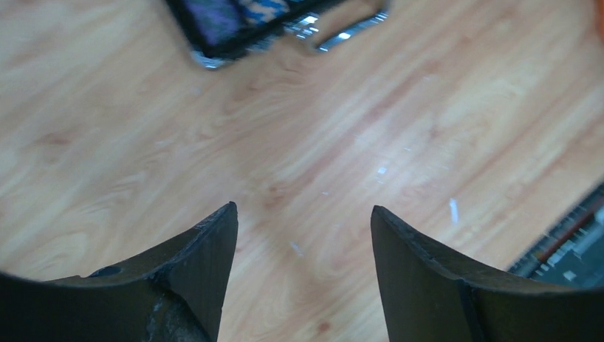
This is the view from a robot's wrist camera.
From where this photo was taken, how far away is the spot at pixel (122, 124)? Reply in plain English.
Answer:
In camera coordinates, the spot at pixel (122, 124) has a depth of 32.2cm.
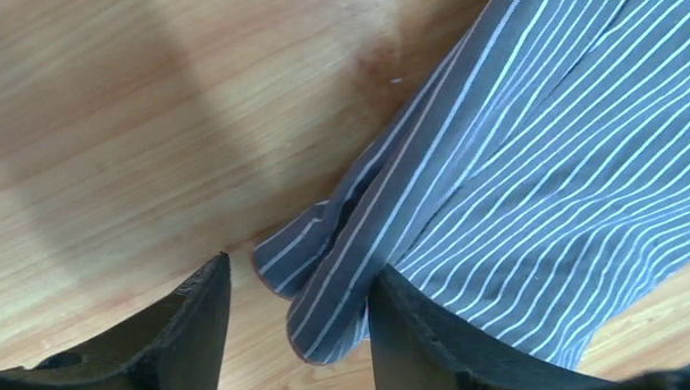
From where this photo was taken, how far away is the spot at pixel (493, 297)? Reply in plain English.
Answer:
In camera coordinates, the spot at pixel (493, 297) has a depth of 18.4cm.
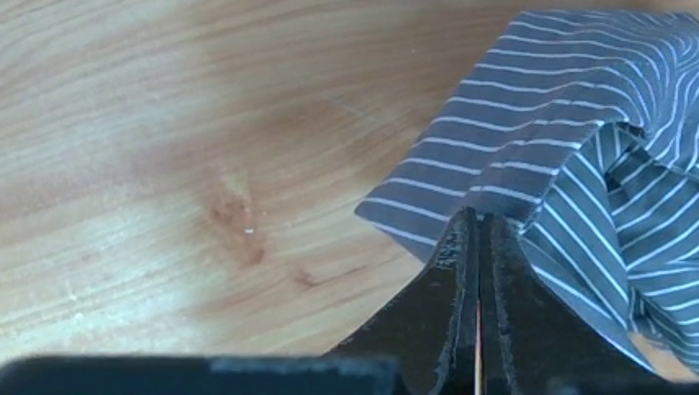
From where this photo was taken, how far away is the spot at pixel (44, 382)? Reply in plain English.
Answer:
In camera coordinates, the spot at pixel (44, 382) has a depth of 3.8cm.
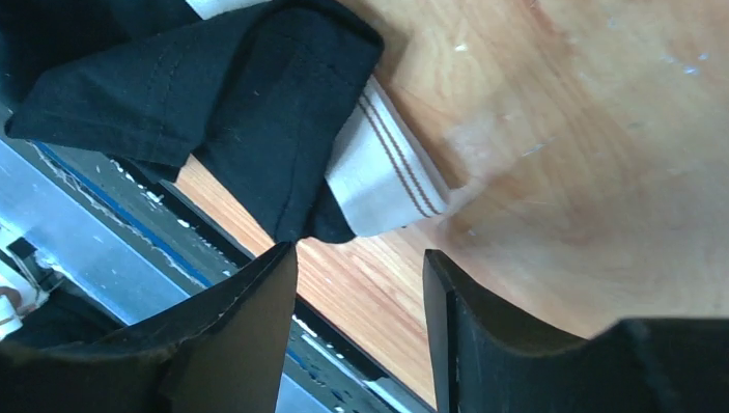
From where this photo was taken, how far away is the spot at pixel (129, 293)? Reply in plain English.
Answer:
In camera coordinates, the spot at pixel (129, 293) has a depth of 51.2cm.
